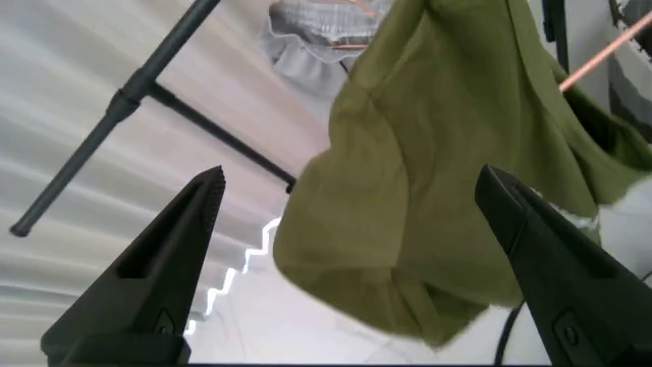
In the depth comparison of pixel (x=50, y=33) and pixel (x=61, y=179), the closer one is pixel (x=61, y=179).
Measured point to point, pixel (x=147, y=126) and pixel (x=61, y=179) are 28.6 in apart.
Going straight from pixel (x=74, y=88) to pixel (x=263, y=133) covers 26.4 in.
